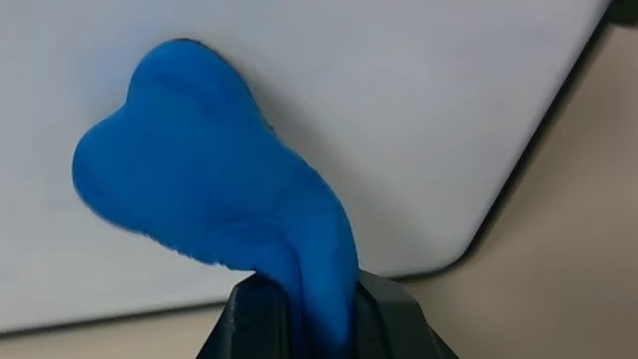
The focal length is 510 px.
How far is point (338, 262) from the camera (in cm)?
8.4
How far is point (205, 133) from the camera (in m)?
0.087
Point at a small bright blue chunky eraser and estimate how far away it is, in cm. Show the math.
Pixel: (187, 169)
Endpoints: (124, 105), (351, 303)
Span in the image = sqrt((351 - 124)**2 + (303 - 105)**2) = 301 px
Real span ~ 5.0 cm
Depth = focal length * real span / span in the image = 510 * 5.0 / 301 = 8.5 cm
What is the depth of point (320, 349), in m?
0.082
